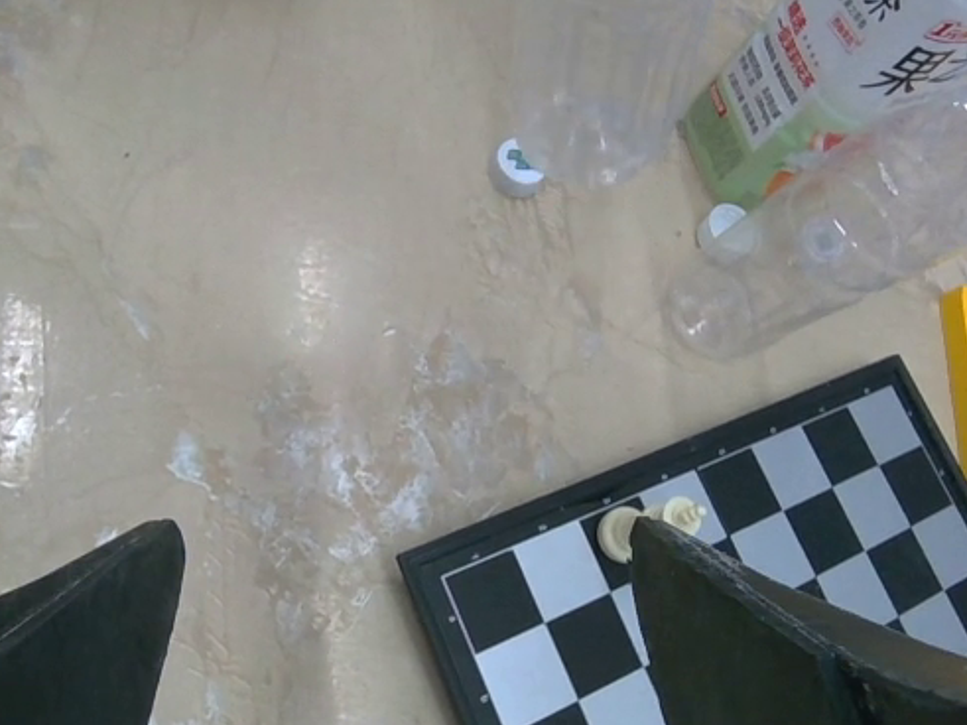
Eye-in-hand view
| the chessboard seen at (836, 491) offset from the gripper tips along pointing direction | 15.5cm. |
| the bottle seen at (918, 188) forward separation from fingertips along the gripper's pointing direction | 17.5cm. |
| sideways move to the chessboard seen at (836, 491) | 22.1cm right. |
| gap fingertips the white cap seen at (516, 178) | 31.6cm. |
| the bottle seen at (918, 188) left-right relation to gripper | Right. |
